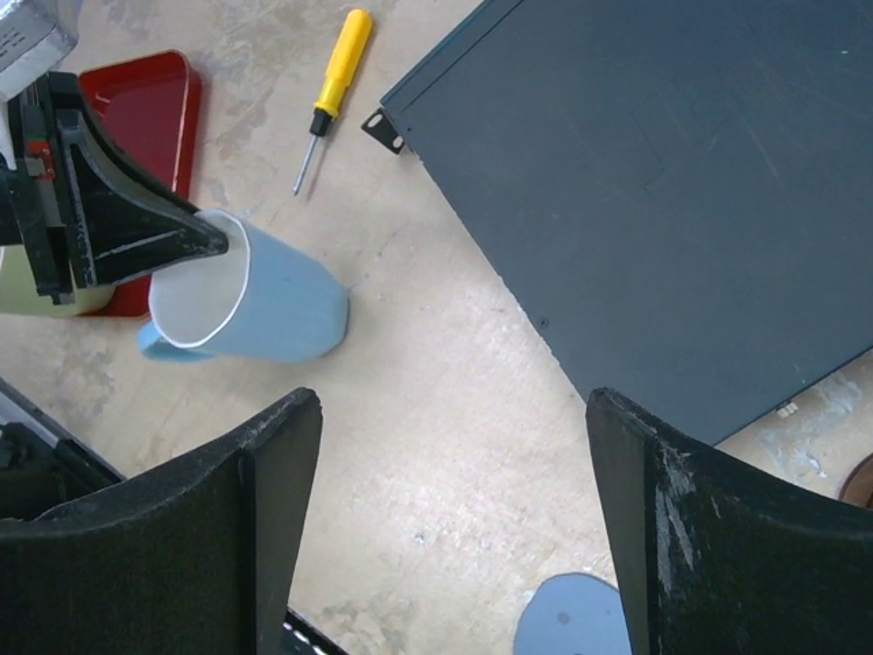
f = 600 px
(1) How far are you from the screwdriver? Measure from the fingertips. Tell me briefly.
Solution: Something like 37.4cm.
